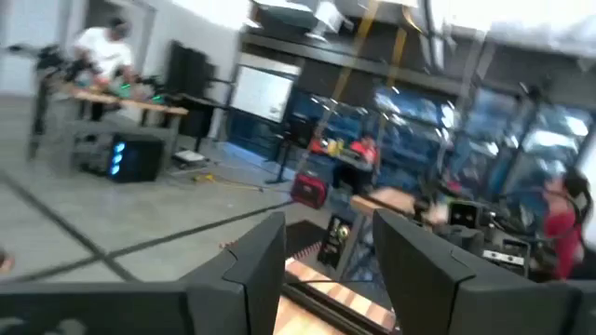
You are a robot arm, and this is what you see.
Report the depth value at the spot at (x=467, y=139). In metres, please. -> The photo places the spot at (x=467, y=139) at a depth of 3.85 metres.
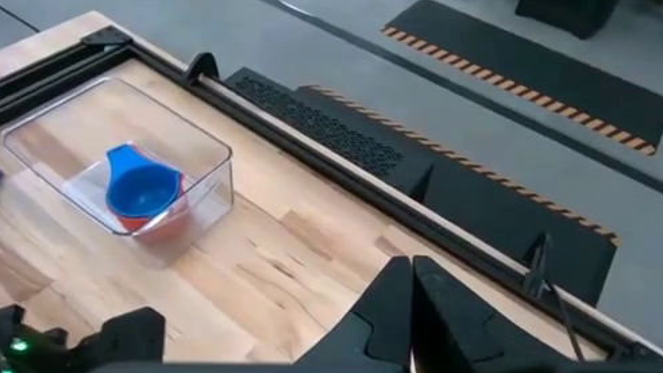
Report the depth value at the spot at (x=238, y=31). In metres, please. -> The photo places the spot at (x=238, y=31) at a depth of 2.47 metres.
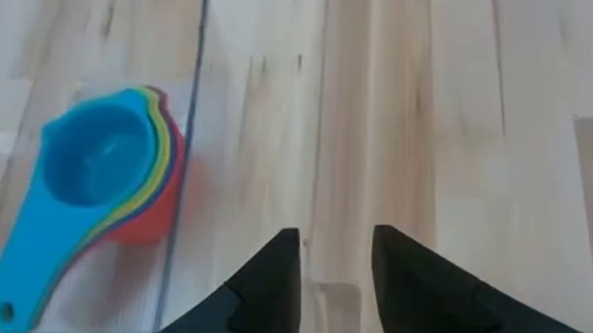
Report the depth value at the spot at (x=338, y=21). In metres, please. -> The photo places the spot at (x=338, y=21) at a depth of 0.34 metres.
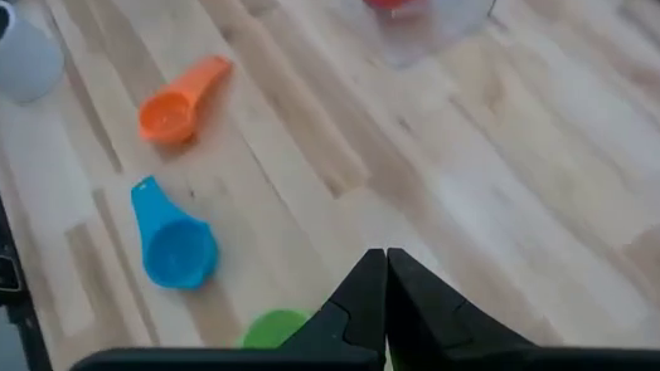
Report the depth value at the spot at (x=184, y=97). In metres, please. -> The photo places the spot at (x=184, y=97) at a depth of 0.46 metres.
